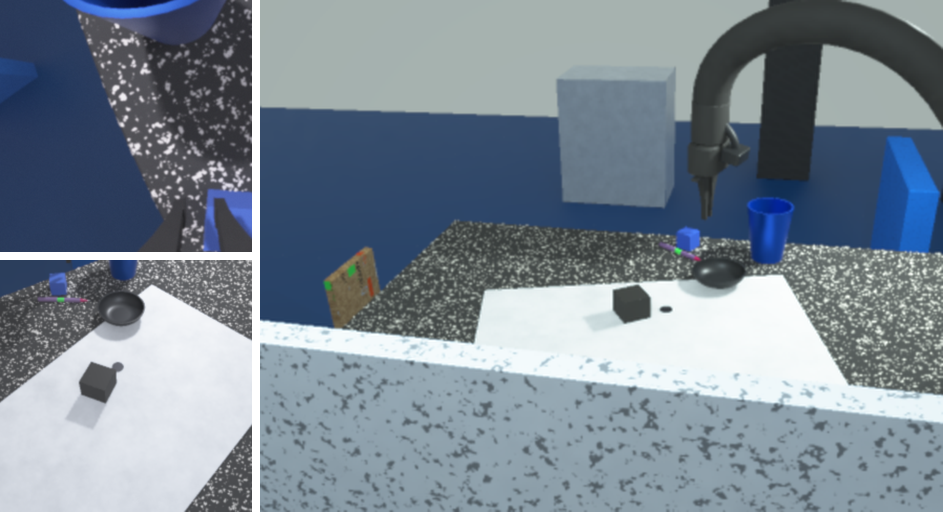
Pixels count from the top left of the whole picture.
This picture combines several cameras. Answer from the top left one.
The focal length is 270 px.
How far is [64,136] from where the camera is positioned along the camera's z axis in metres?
1.265

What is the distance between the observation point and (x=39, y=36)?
49.74 inches

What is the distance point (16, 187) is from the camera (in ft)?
4.584

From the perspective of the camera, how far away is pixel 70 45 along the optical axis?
1213mm

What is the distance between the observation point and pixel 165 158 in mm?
188

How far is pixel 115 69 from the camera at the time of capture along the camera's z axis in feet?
0.632

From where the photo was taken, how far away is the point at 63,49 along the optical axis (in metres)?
1.227
